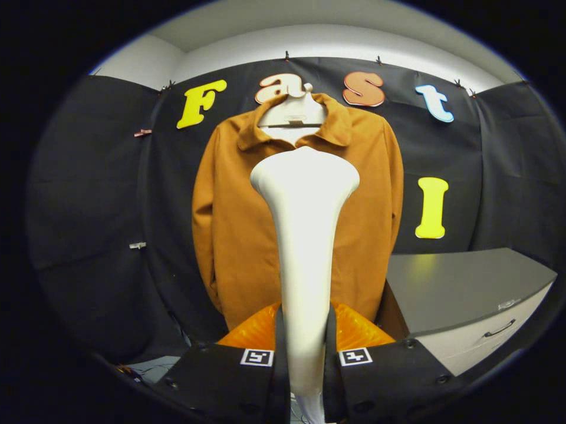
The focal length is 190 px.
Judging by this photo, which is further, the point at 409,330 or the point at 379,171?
the point at 379,171

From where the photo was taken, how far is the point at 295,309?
4.14 inches

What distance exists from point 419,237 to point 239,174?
2.493 feet

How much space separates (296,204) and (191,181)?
84.0 cm

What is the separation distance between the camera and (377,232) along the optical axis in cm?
31.0

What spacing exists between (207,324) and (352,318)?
3.806ft

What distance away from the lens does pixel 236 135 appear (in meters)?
0.377

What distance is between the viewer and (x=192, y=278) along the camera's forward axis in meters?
0.864

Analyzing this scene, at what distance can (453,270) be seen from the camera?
0.872ft

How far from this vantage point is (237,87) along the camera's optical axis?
29.95 inches

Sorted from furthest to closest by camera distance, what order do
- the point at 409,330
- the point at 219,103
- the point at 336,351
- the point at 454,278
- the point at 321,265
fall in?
the point at 219,103
the point at 454,278
the point at 409,330
the point at 321,265
the point at 336,351

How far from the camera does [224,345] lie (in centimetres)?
6.7

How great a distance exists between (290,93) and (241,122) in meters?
0.134

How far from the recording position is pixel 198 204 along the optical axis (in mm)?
380

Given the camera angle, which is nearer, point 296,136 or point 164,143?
point 296,136

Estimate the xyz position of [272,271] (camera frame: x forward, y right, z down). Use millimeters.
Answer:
(361, -24, 132)

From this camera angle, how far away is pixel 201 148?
80.1 centimetres

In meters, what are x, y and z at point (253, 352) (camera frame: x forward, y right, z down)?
(0.063, -0.016, 0.071)

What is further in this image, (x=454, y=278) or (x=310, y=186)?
(x=454, y=278)

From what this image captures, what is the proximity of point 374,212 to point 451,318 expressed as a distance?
24.6cm

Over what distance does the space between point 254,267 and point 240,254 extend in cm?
4.0

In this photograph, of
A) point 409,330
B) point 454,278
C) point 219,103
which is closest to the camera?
point 409,330

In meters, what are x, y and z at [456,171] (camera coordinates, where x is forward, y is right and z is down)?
(0.593, 0.770, -0.228)
